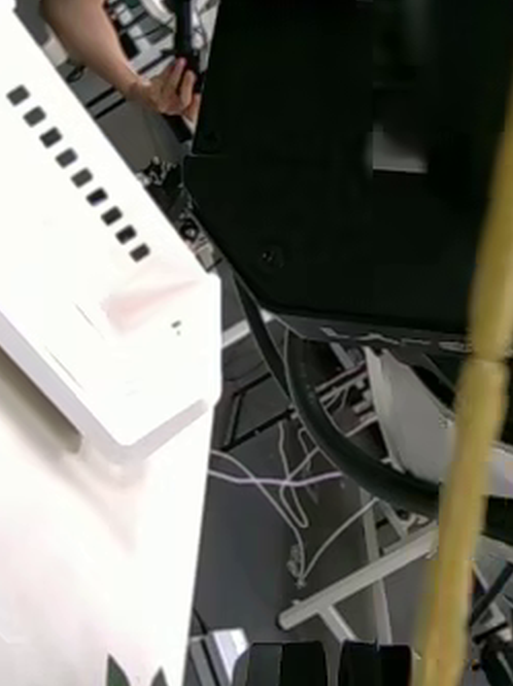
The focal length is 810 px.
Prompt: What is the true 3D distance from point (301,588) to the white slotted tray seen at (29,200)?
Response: 260.3 cm

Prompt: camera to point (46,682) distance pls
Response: 52.3 cm

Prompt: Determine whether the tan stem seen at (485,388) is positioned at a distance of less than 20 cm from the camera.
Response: Yep

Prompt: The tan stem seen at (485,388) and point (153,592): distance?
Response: 64.6 cm

